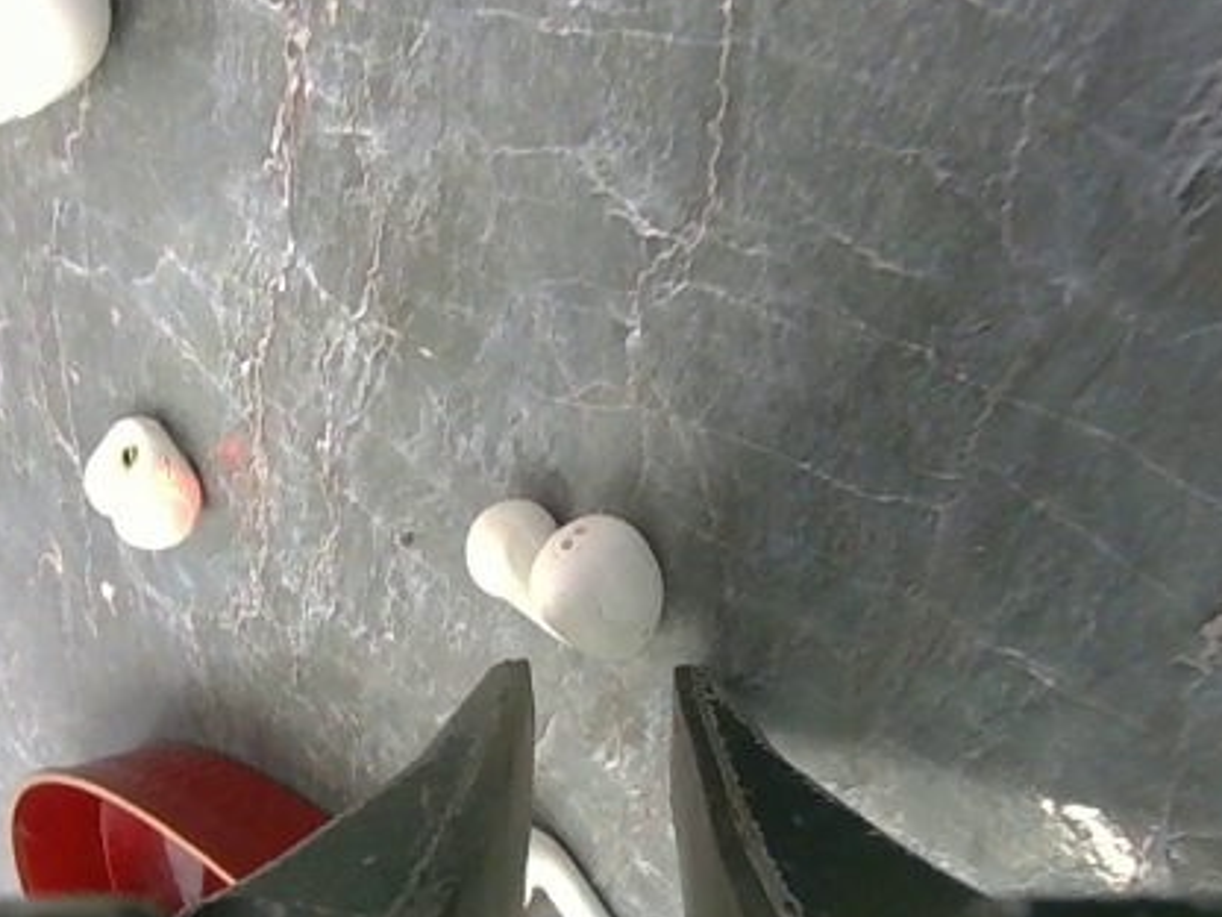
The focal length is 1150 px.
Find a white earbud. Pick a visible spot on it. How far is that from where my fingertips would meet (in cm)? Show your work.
Where the fingertips would meet: pixel (605, 688), depth ≈ 14.9 cm
White earbud: pixel (139, 480), depth ≈ 21.0 cm
Ahead = object depth - fingertip depth = 21.0 - 14.9 = 6.1 cm
Right of the fingertips ≈ -8.6 cm
Down from the fingertips ≈ -2.9 cm
Distance = √(ahead² + right² + down²) = √(6.1² + (-8.6)² + (-2.9)²) = 10.9 cm
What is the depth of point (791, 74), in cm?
10.5
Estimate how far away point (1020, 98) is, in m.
0.093
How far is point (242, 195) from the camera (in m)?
0.168
